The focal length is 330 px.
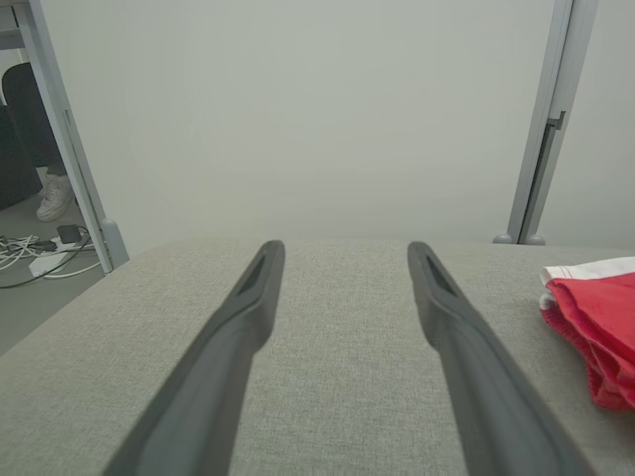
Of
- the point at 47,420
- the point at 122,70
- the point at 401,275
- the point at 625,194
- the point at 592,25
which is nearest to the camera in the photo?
the point at 47,420

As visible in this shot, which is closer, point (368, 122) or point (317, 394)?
point (317, 394)

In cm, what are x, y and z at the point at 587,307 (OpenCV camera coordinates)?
(19.1, 5.0, 20.9)

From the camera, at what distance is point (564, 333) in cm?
22.9

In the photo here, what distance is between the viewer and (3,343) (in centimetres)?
99.8

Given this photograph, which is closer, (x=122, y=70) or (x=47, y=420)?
(x=47, y=420)

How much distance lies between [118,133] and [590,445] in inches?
36.84

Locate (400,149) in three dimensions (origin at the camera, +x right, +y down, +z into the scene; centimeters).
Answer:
(17.2, -18.4, 65.3)

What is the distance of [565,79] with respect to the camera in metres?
0.526

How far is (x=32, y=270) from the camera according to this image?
1.263 m

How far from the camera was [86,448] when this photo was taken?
0.726 feet

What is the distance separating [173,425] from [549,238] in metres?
0.820

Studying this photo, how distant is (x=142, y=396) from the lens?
0.823ft

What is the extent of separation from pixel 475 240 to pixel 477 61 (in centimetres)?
37.5

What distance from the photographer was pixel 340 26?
57.4 centimetres

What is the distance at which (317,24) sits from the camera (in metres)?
0.581

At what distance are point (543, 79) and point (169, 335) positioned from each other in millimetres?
698

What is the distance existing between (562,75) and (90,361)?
783 mm

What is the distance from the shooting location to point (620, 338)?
0.581 ft

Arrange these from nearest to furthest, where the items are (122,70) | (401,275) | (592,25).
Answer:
(401,275) < (592,25) < (122,70)

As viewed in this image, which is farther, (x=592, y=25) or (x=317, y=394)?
(x=592, y=25)

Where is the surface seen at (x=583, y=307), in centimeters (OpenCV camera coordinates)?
(18.8, 5.0, 20.8)

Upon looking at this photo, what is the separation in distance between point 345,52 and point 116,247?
800mm
